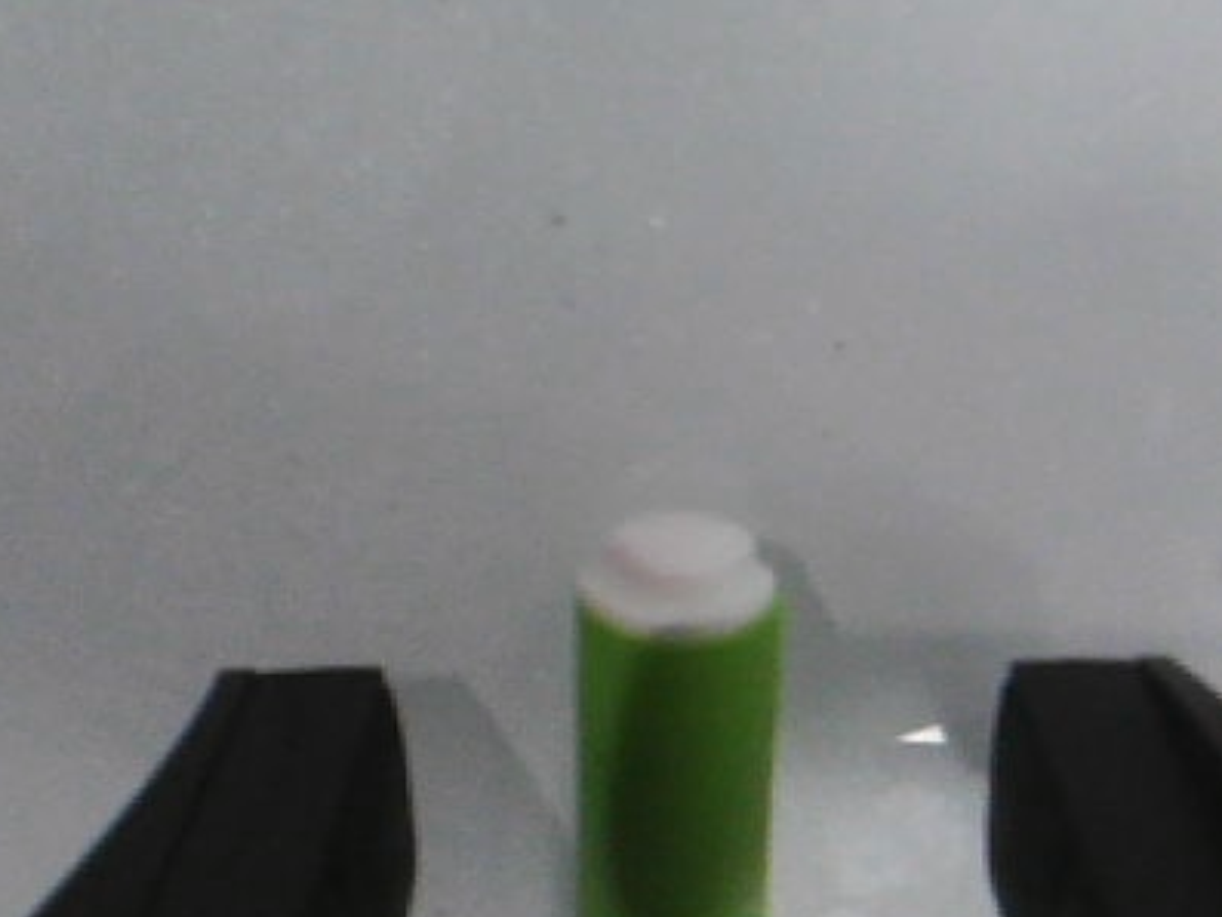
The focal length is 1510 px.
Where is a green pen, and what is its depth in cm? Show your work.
Pixel: (678, 598)
Edges: (580, 832), (767, 832)
Size in pixels = 767 - 580 = 187 px
Real size ≈ 1.5 cm
Depth = focal length · real size / size in pixels = 1510 · 1.5 / 187 = 12.1 cm
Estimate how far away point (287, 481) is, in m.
0.124
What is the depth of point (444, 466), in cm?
12.3
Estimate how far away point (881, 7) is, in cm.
11.5
